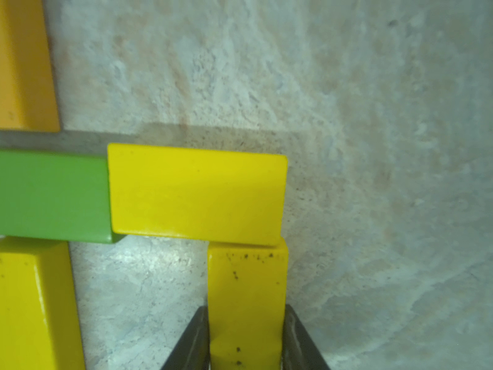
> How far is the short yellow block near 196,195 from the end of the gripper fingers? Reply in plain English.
roughly 0.058 m
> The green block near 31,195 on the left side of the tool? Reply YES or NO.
YES
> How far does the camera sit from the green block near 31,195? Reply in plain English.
The green block near 31,195 sits about 0.074 m away.
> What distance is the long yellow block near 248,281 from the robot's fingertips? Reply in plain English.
0.027 m in a straight line.
